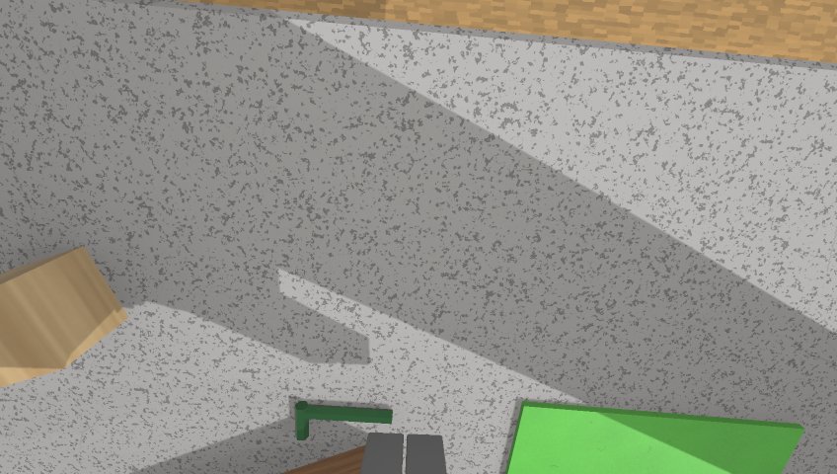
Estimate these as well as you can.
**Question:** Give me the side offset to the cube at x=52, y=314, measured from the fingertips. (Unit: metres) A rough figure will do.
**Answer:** It's 0.09 m to the left.

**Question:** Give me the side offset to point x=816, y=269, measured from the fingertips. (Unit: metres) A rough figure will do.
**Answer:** It's 0.13 m to the right.

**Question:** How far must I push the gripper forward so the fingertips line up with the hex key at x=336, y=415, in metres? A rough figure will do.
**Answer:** Still 0.02 m.

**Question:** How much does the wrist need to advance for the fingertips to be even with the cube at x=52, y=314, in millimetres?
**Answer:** Close to 7 mm.

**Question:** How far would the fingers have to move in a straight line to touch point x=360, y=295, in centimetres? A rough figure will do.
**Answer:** Around 4 cm, I'd say.

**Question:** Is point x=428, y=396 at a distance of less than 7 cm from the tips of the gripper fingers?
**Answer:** Yes

